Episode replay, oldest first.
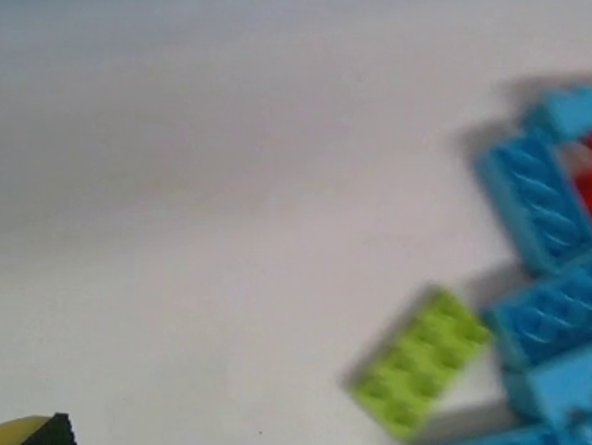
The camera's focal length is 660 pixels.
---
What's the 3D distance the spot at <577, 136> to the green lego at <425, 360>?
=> 0.132 m
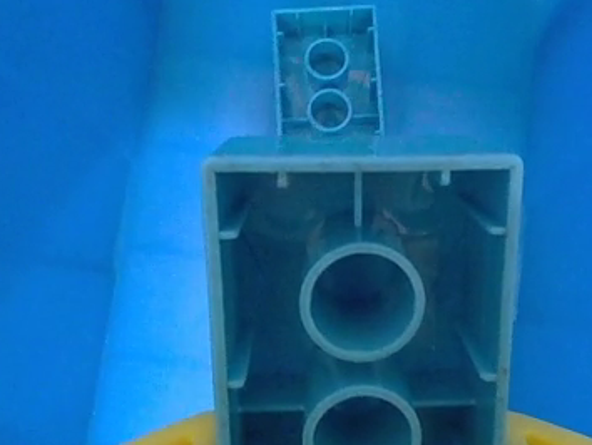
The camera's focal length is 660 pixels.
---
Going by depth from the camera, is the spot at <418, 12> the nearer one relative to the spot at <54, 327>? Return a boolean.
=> false
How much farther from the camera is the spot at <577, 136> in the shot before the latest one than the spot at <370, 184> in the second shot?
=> 0.226 m
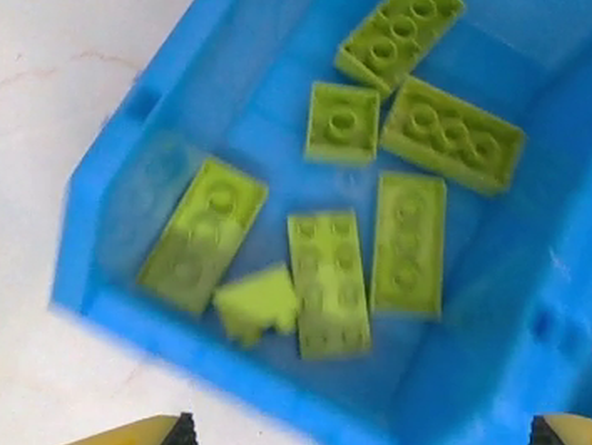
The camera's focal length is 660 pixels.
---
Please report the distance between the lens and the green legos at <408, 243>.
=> 0.301 m
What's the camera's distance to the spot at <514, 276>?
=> 0.227 m
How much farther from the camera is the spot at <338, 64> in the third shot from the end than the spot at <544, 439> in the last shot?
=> 0.235 m
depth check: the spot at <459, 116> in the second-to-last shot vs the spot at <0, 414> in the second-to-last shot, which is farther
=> the spot at <459, 116> in the second-to-last shot
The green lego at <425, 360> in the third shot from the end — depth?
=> 0.286 m
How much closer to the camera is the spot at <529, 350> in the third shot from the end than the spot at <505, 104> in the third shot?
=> 0.047 m
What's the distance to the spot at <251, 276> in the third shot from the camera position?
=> 0.297 m
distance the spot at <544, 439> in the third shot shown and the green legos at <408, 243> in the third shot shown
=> 0.217 m
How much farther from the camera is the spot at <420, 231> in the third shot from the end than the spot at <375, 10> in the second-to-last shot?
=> 0.098 m
